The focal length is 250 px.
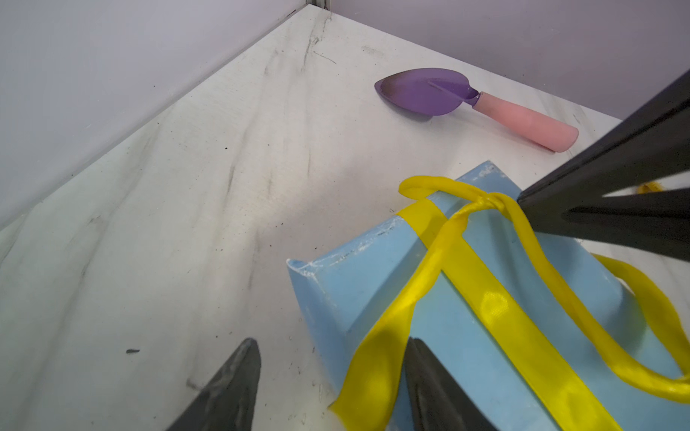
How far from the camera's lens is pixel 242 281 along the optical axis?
0.609 ft

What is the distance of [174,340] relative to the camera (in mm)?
164

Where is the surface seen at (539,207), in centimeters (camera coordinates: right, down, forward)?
(8.8, -0.4, 11.7)

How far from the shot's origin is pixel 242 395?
0.229 ft

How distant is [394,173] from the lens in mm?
246

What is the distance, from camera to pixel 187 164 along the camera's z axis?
0.752 ft

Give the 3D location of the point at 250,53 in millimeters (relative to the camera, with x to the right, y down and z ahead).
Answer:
(-122, -194, 316)

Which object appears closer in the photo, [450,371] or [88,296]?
[450,371]

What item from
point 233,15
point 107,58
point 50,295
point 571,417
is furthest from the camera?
point 233,15

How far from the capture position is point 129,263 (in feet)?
0.603

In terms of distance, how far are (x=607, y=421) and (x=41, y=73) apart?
0.392 m

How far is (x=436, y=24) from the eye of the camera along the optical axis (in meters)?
0.394

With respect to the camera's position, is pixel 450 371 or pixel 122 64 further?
pixel 122 64

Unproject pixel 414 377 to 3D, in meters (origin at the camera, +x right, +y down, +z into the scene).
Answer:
(0.024, 0.052, 0.089)

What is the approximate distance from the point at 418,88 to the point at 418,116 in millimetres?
28

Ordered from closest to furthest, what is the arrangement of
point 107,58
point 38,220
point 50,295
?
point 50,295, point 38,220, point 107,58

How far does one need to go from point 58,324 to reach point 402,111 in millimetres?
335

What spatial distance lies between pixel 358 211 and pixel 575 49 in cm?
38.0

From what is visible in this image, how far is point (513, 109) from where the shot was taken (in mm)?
262

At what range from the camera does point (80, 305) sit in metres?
0.168

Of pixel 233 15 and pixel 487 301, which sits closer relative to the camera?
pixel 487 301

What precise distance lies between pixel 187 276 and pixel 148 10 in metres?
0.248

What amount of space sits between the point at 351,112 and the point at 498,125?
0.167 metres
